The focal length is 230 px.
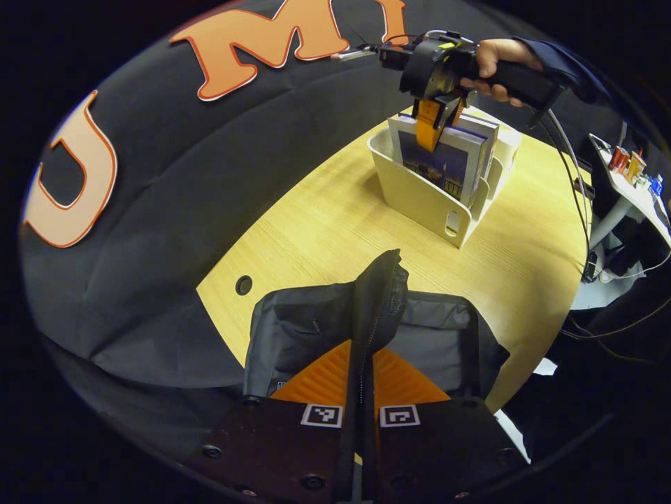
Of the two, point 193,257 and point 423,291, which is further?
point 193,257

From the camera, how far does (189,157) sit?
34.4 cm

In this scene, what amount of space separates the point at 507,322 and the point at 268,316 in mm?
465

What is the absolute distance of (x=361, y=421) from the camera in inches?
2.45

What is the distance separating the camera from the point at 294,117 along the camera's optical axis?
44.7 centimetres

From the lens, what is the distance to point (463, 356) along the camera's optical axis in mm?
308

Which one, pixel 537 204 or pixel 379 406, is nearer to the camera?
pixel 379 406

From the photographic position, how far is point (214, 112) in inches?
12.00

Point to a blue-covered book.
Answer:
(443,164)

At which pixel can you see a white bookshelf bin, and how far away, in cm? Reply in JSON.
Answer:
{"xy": [426, 199], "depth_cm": 37.4}

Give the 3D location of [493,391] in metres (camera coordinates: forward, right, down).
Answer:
(0.267, 0.300, 0.308)

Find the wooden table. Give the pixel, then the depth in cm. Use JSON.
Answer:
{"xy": [300, 231], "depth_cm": 56.9}

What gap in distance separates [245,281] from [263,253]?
9.7 cm

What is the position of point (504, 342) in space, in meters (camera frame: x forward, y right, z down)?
(0.306, 0.325, 0.199)

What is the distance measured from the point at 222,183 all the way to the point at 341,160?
36.9cm

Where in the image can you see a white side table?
(627,190)

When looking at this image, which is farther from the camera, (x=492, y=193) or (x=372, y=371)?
(x=492, y=193)

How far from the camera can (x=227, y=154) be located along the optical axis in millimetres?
408

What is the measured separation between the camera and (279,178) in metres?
0.58

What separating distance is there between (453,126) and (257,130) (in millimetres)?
398

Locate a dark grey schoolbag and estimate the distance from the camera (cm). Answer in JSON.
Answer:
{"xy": [439, 342], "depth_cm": 33.6}

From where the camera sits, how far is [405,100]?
63.6cm
